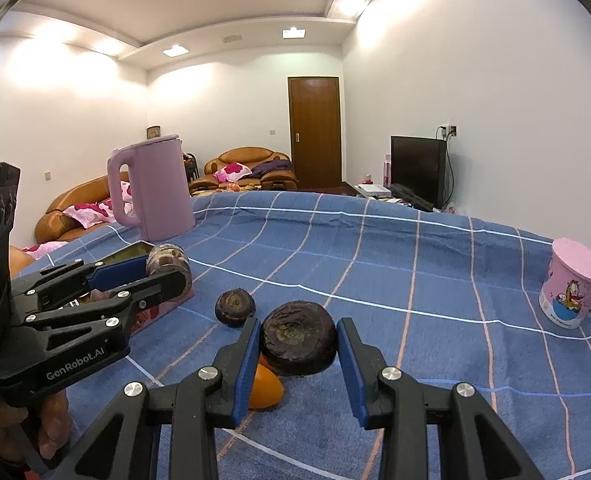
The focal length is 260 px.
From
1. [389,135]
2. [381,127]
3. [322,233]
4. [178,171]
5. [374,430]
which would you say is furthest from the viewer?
[381,127]

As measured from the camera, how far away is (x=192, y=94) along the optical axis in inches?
145.38

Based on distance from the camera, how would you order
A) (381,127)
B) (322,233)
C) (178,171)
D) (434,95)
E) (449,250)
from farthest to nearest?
(381,127) → (434,95) → (178,171) → (322,233) → (449,250)

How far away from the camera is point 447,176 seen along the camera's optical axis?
1417mm

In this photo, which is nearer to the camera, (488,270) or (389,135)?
(488,270)

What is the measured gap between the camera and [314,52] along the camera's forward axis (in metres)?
3.578

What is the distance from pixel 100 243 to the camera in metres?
0.456

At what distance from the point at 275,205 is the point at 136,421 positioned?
450mm

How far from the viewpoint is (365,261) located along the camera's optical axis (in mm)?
351

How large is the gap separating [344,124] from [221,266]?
14.348 feet

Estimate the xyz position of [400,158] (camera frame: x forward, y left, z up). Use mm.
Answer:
(1850, -834, 668)

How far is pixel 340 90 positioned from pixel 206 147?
8.334 ft

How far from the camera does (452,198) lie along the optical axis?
1433 millimetres

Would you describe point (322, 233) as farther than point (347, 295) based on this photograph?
Yes

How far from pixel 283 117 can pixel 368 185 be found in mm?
2514

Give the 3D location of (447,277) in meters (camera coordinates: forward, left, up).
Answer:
(0.297, -0.206, -0.047)

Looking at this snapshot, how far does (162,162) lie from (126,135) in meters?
3.949

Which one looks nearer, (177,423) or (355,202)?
(177,423)

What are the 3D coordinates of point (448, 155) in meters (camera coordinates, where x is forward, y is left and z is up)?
(1.415, -1.018, 0.586)

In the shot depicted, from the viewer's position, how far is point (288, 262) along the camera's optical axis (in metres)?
0.360

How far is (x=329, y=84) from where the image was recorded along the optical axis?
381.6 cm

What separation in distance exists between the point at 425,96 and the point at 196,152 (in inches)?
146.90

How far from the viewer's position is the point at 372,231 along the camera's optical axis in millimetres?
384
